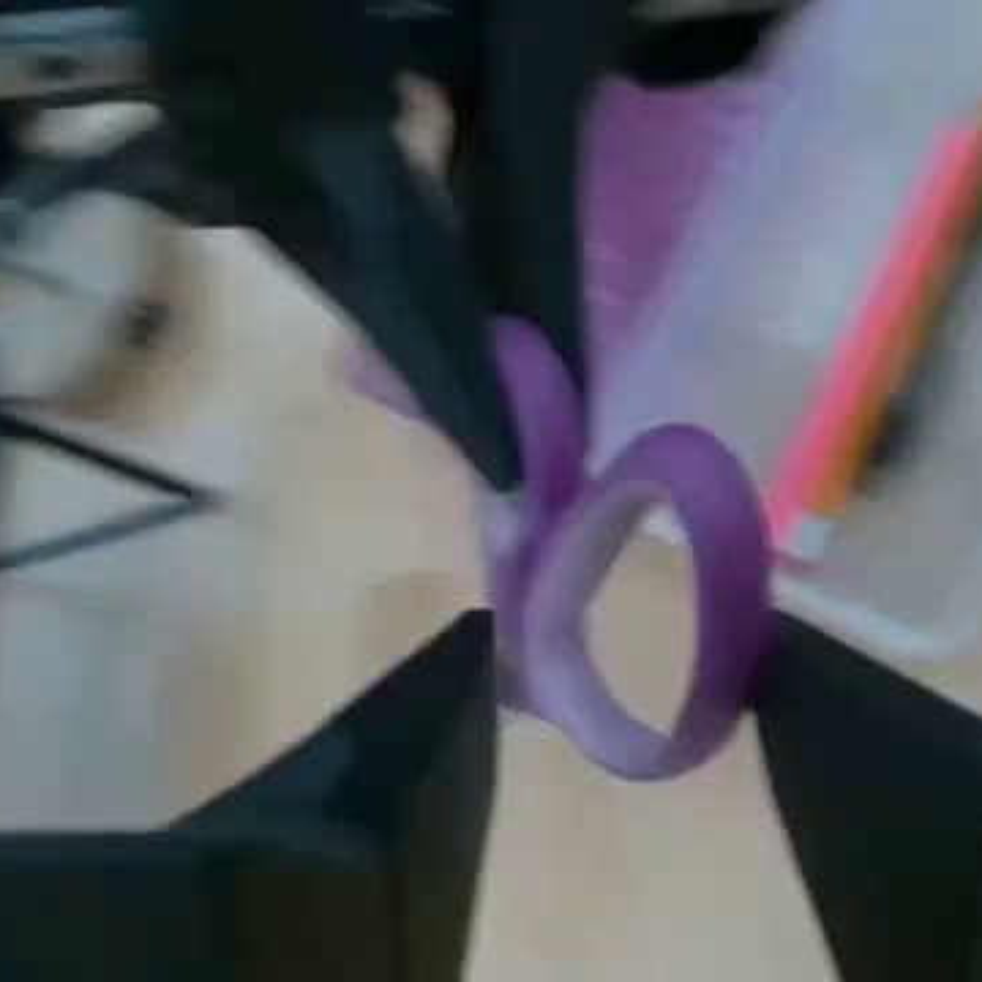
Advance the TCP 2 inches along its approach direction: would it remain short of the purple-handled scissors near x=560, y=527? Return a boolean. false
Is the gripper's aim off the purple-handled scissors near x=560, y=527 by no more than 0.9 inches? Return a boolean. true
